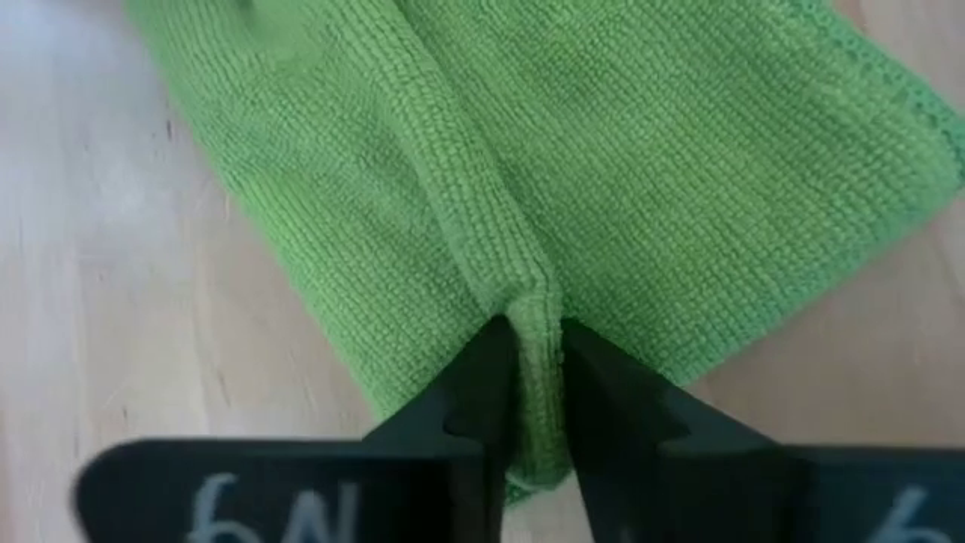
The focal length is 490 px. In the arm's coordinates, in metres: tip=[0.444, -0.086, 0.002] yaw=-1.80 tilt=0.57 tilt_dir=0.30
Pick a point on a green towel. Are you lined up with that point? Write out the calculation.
Green towel: at (531, 308)
Going straight down, the gripper lands at: (528, 354)
Gap right in the image: about 0.003 m
Gap up in the image: about 0.010 m
Image right, in the arm's axes = (cos(yaw), sin(yaw)) = (cos(-1.80), sin(-1.80)) = (-0.227, -0.974)
Image up, in the arm's axes = (-sin(yaw), cos(yaw)) = (0.974, -0.227)
Move = gap right * image right + gap up * image up = 0.003 * (-0.227, -0.974) + 0.010 * (0.974, -0.227) = (0.009, -0.005) m
Target = tip + move = (0.444, -0.086) + (0.009, -0.005) = (0.453, -0.091) m
Distance to move = sqrt(0.009^2 + (-0.005)^2) = 0.010 m
Lined up (within 0.02 m)? 0.010 < 0.02, so yes
